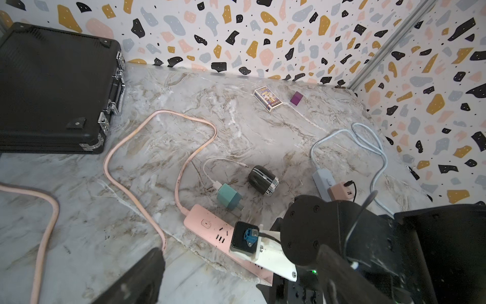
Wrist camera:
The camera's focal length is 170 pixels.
If the teal charger plug drifted to the right in the image and the white power strip seen at column 322, row 178 didn't move, would the two get closer horizontally? Answer: yes
If someone wants to set a spoon beside the electric shaver on the same side as the gripper, which side, left or right, in the camera's view should they use? Answer: left
To slide the teal charger plug toward the white power strip seen at column 322, row 178, which way should I push it, left or right, from the camera's view? Answer: right
When the gripper slides sideways to push the pink power strip seen at column 207, row 224, which side of the gripper leads, right or left, from the camera's view? Answer: left
